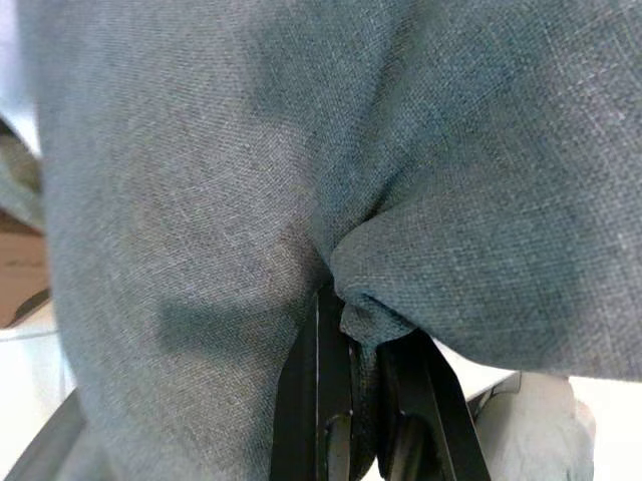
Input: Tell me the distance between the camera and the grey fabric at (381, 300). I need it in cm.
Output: ~7 cm
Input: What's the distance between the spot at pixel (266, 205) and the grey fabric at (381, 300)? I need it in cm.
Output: ~4 cm
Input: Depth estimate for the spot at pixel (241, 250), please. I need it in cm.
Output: ~10 cm
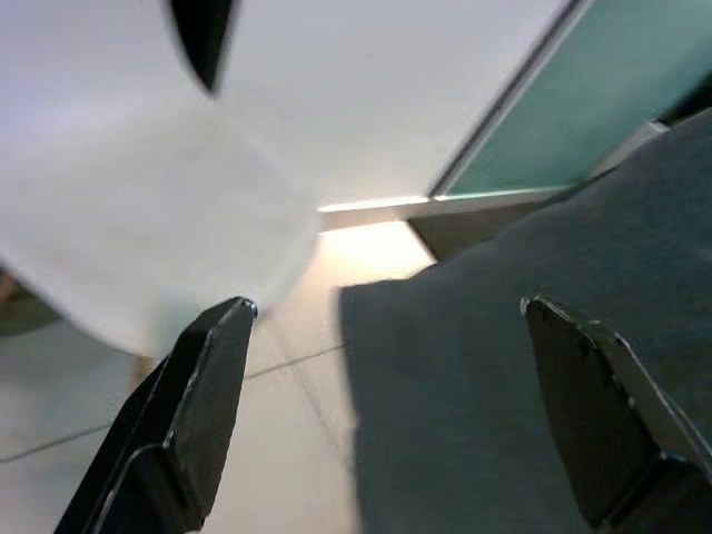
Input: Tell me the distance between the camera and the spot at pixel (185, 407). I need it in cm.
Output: ~7 cm
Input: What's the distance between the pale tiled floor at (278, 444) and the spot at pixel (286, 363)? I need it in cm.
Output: ~18 cm
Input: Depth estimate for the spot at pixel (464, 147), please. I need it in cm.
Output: ~134 cm
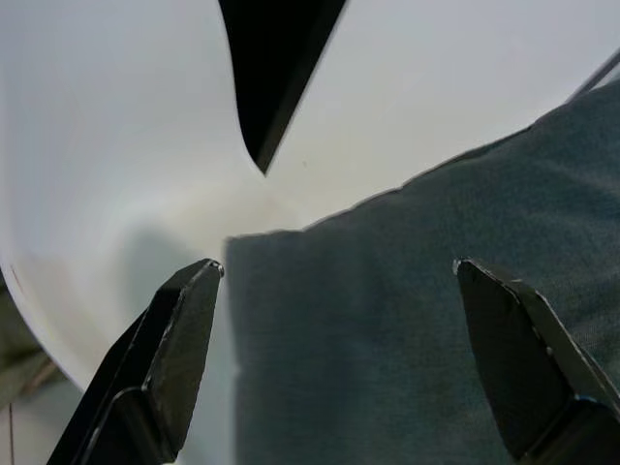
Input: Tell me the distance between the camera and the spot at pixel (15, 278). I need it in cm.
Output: ~39 cm
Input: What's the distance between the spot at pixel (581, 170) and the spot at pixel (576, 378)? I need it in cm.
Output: ~13 cm
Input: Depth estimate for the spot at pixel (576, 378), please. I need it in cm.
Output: ~7 cm
